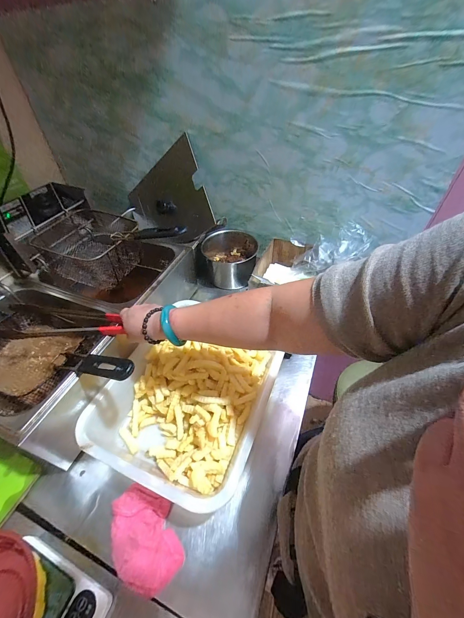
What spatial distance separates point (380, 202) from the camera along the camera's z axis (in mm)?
641

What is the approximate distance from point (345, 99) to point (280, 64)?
156 millimetres

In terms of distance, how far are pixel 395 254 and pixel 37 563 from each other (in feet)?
1.96

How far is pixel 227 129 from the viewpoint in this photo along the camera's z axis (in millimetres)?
677

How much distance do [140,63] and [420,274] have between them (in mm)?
822

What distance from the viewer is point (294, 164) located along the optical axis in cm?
66.5

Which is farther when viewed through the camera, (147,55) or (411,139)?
(147,55)

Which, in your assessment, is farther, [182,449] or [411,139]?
[411,139]

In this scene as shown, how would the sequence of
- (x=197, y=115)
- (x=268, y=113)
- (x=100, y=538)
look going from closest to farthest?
(x=100, y=538), (x=268, y=113), (x=197, y=115)

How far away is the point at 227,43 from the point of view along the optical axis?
56.6 centimetres

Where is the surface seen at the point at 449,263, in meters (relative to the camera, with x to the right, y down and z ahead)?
(0.151, -0.032, 0.186)

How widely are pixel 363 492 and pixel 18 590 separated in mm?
488

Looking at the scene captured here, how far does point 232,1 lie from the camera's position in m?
0.51

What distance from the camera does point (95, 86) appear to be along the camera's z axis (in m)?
0.71

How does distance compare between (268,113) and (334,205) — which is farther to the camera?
(334,205)

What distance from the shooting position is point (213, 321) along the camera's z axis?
0.36 m

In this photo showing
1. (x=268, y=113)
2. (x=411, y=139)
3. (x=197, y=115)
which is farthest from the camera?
(x=197, y=115)

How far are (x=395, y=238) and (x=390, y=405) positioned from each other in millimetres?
610

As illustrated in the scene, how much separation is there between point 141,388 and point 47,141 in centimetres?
93.5

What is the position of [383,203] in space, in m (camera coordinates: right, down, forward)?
(0.364, -0.255, 0.641)

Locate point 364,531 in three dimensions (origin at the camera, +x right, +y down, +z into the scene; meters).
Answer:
(0.096, 0.161, 0.189)

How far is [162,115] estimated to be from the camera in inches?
27.90

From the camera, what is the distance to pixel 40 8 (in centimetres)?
62.4
